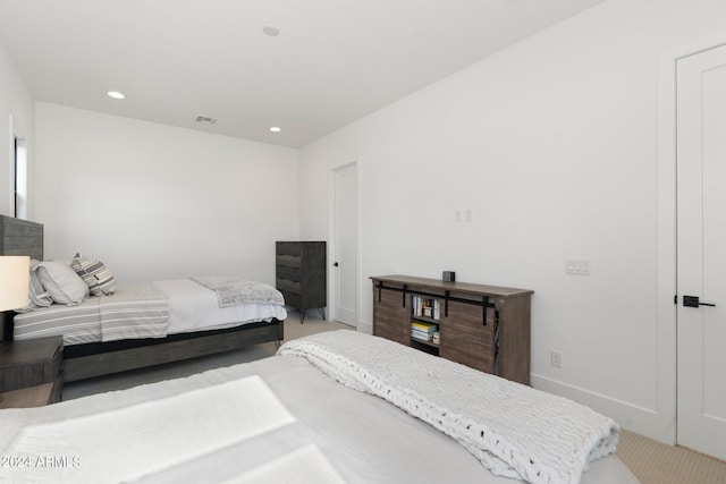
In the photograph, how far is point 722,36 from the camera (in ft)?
6.16

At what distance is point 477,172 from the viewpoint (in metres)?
3.07

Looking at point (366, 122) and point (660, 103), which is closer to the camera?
point (660, 103)

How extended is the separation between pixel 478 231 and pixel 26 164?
4470 mm

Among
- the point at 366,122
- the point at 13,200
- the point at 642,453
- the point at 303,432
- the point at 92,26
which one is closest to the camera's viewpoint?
the point at 303,432

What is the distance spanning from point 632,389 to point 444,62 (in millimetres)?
2831

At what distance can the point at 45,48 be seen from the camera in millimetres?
2820

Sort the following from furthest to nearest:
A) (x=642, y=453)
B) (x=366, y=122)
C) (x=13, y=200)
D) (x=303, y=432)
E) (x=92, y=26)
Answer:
(x=366, y=122) > (x=13, y=200) > (x=92, y=26) > (x=642, y=453) > (x=303, y=432)

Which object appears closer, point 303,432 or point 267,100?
point 303,432

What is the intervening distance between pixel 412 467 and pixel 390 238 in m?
3.23

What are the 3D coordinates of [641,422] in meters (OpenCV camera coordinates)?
(1.72, 1.12, 2.17)

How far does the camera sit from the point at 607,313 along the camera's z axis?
7.58ft

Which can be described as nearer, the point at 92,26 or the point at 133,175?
the point at 92,26

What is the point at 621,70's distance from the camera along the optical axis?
2.24 meters

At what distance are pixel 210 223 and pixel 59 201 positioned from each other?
1.66 metres

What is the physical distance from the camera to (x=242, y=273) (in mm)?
5344

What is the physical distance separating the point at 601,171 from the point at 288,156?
454cm

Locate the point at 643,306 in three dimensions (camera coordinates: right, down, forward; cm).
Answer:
(173, 40, 216)

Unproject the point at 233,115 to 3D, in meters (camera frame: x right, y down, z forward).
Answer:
(-1.60, -1.56, 4.31)

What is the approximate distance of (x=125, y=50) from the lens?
112 inches

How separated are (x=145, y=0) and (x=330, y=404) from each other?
273 cm

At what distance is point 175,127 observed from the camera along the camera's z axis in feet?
15.5

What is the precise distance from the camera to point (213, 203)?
5.07 meters
